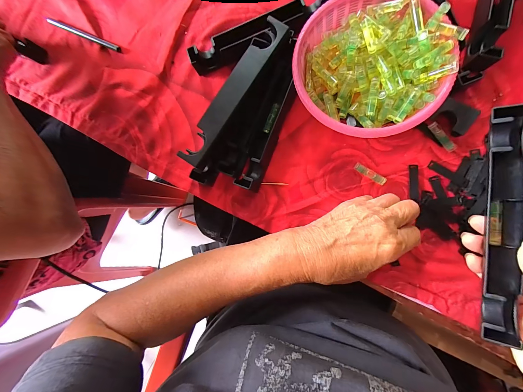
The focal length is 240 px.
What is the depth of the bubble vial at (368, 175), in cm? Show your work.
Edges: (354, 165), (385, 183)
Physical span ≈ 4.5 cm
Span in pixels = √((385 − 354)² + (183 − 165)²) = 36 px
Distance from the camera = focal length × physical span ÷ span in pixels = 240 × 4.5 ÷ 36 = 30.0 cm
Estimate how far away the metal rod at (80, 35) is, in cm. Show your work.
Edges: (45, 19), (121, 51)
Physical span ≈ 13.0 cm
Span in pixels = √((121 − 45)² + (51 − 19)²) = 82 px
Distance from the camera = focal length × physical span ÷ span in pixels = 240 × 13.0 ÷ 82 = 38.0 cm
